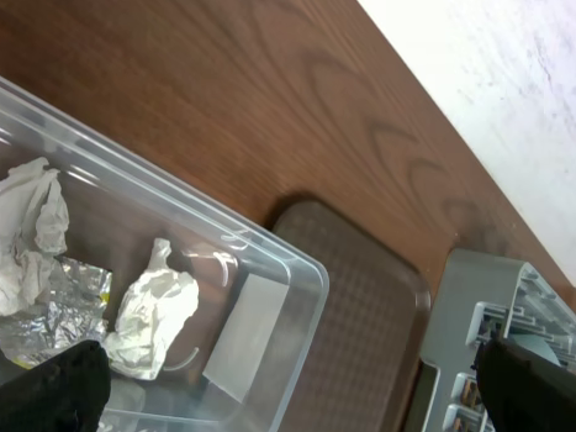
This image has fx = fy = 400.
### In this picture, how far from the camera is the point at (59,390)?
8.0 centimeters.

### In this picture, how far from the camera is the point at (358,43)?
44.0 centimeters.

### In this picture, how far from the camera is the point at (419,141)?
52.7 centimeters.

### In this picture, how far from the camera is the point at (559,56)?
40.4 centimeters.

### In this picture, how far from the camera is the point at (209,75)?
32.9 centimeters.

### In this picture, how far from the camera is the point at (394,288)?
50.4 centimeters.

